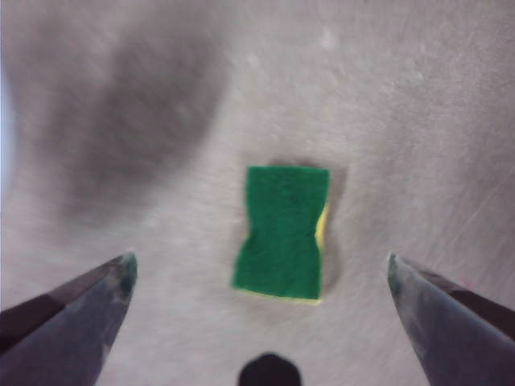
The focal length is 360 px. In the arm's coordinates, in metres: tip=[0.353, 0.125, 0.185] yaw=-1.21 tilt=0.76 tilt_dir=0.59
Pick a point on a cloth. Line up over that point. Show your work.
Cloth: pixel (282, 232)
Spot straight below the gripper: (301, 295)
Offset right in the image ≈ -0.012 m
Offset up in the image ≈ 0.044 m
Image right, in the arm's axes = (cos(yaw), sin(yaw)) = (cos(-1.21), sin(-1.21)) = (0.353, -0.936)
Image up, in the arm's axes = (-sin(yaw), cos(yaw)) = (0.936, 0.353)
Move = offset right × image right + offset up × image up = -0.012 × (0.353, -0.936) + 0.044 × (0.936, 0.353) = (0.037, 0.027) m
New position = tip + move = (0.353, 0.125) + (0.037, 0.027) = (0.390, 0.152) m
Distance to move = √(0.037² + 0.027²) = 0.046 m
Lined up before moving (within 0.02 m)? 0.046 ≥ 0.02, so no
